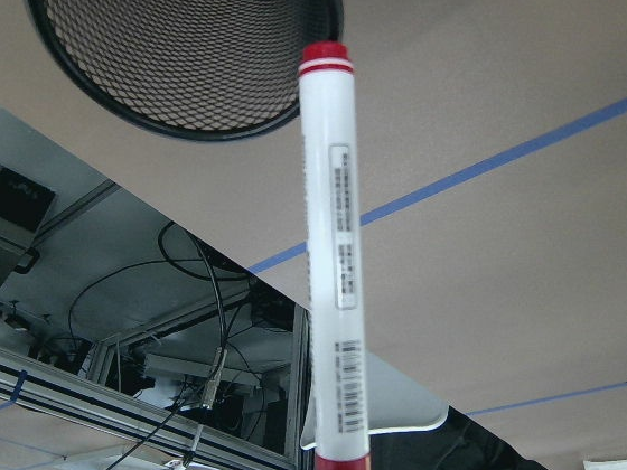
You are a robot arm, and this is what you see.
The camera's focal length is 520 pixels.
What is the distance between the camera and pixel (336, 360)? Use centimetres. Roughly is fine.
13
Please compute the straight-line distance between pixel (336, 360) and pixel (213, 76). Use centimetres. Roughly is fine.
12
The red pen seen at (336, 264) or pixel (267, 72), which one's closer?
red pen seen at (336, 264)
